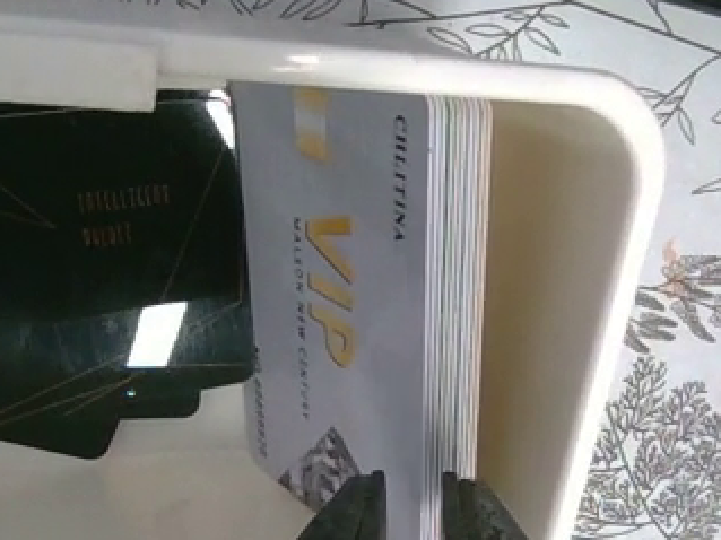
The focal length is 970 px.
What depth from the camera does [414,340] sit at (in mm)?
136

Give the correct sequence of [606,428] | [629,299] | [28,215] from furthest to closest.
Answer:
[606,428] → [28,215] → [629,299]

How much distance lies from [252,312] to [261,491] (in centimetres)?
3.4

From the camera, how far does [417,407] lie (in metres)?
0.140

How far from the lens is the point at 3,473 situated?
0.179 meters

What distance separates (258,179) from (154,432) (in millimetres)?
56

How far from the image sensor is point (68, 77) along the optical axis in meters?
0.106

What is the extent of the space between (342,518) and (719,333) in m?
0.143

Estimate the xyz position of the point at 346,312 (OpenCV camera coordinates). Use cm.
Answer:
(-0.2, 0.7, 15.0)

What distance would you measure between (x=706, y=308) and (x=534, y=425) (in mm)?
93

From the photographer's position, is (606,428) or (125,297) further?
(606,428)

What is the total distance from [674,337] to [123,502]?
5.12 inches

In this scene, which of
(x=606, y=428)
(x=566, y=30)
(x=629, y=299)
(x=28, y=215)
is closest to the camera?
(x=629, y=299)

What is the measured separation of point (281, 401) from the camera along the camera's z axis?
177mm

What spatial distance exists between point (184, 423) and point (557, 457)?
0.077 metres

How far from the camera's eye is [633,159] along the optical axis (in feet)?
0.426

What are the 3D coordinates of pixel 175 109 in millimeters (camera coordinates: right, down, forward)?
(-30, -26, 166)

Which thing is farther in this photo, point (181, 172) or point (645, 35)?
point (645, 35)

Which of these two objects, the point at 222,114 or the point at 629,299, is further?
the point at 222,114

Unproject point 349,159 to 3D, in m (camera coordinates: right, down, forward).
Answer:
(-0.001, -0.015, 0.141)

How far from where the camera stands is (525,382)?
15.1 cm

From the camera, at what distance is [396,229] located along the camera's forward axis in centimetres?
13.5

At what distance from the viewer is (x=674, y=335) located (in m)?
0.225
